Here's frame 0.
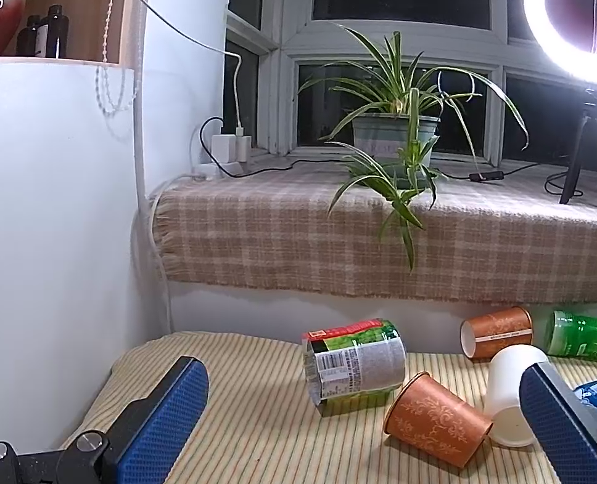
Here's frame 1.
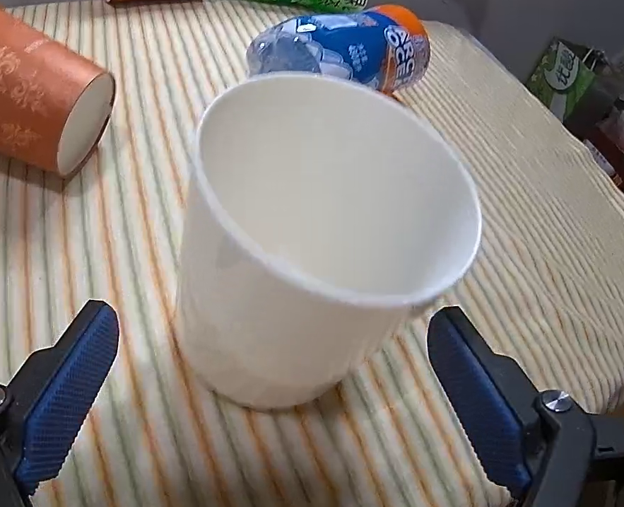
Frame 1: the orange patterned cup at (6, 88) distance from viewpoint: 5.2 inches
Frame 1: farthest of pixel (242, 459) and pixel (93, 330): pixel (242, 459)
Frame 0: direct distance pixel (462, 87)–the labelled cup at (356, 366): 41.5 inches
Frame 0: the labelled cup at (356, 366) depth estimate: 13.9 inches
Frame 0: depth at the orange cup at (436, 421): 11.0 inches
